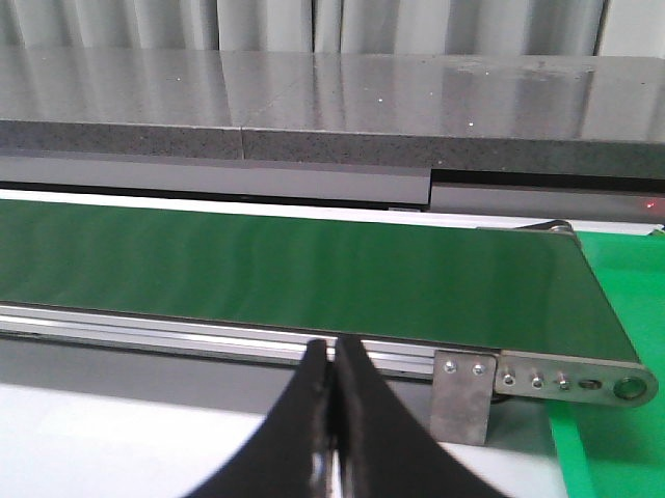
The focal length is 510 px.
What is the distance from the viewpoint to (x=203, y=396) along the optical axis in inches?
13.87

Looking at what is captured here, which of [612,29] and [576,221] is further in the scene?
[612,29]

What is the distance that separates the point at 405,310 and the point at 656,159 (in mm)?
380

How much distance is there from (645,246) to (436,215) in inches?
8.41

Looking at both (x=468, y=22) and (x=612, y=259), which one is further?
(x=468, y=22)

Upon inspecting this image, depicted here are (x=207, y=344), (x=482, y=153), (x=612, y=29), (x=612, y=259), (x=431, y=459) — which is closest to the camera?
(x=431, y=459)

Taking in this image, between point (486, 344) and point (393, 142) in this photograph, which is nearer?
point (486, 344)

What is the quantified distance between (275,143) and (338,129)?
7.4cm

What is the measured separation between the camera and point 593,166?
1.793 ft

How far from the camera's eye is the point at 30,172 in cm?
67.2

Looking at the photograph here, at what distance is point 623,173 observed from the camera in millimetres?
545

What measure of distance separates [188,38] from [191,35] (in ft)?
0.034

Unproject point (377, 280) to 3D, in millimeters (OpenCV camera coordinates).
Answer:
(33, 30, 352)

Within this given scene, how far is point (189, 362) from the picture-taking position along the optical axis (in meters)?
0.383

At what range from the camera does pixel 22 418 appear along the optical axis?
1.109 ft

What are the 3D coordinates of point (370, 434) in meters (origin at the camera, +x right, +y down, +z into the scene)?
(0.006, 0.029, 0.075)

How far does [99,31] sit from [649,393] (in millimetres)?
1241

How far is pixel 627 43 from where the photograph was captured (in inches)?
40.45

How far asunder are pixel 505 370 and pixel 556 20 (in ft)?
3.263

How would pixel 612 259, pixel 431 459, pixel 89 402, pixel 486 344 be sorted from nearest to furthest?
1. pixel 431 459
2. pixel 486 344
3. pixel 89 402
4. pixel 612 259

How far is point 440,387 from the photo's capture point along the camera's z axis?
0.985ft

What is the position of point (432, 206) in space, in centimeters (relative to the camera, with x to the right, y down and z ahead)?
(12.5, -3.6, 61.8)

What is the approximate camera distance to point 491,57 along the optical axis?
40.16 inches
